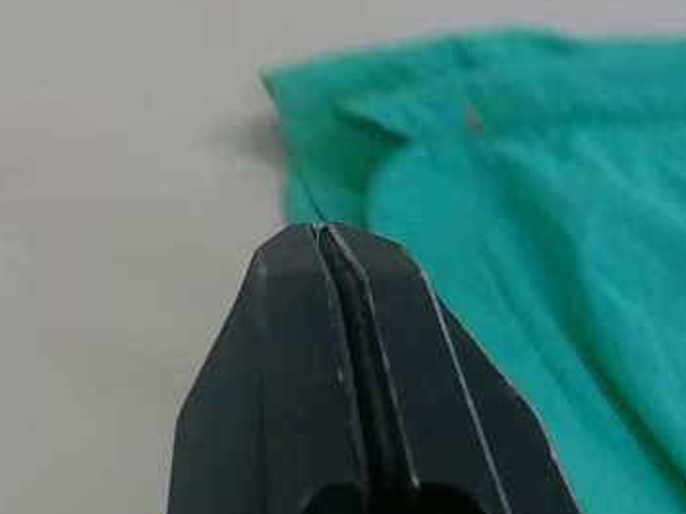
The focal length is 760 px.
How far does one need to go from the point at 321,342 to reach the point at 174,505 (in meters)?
0.02

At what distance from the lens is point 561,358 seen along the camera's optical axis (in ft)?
0.74

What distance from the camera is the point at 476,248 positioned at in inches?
9.28

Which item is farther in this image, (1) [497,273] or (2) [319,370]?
(1) [497,273]

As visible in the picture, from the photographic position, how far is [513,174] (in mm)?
255

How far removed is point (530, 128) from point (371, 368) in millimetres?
217

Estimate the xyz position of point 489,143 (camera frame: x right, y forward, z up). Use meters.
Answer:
(0.049, 0.262, 0.038)

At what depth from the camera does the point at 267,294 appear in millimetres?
72

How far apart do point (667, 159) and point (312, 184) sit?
124 millimetres

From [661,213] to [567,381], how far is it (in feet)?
0.23

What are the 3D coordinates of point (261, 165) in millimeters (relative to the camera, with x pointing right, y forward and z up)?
(-28, 261, 32)

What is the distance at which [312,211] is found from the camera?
9.79 inches

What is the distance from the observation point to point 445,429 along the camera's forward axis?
0.06m

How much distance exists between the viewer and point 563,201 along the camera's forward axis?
250 mm

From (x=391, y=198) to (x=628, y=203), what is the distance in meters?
0.08

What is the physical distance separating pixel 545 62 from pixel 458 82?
0.119ft

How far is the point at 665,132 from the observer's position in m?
0.28

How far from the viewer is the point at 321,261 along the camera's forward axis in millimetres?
79

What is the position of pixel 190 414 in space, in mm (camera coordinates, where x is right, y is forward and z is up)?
(-14, 69, -14)

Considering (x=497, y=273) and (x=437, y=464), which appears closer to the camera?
(x=437, y=464)
